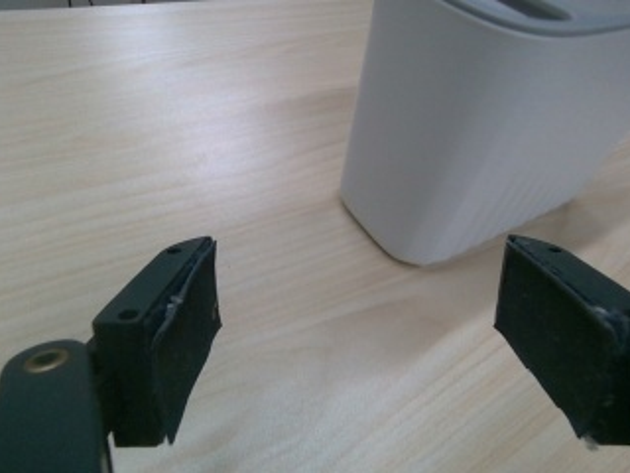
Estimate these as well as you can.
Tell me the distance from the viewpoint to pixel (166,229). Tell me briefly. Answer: Estimated at 0.197 meters.
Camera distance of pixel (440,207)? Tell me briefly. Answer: The depth is 0.170 meters.
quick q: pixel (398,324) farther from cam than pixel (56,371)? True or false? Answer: True
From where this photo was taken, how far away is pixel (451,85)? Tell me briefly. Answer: The depth is 0.137 meters.
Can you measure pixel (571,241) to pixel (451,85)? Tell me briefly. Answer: Around 0.143 meters.
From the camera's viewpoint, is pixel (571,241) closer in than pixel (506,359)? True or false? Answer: False
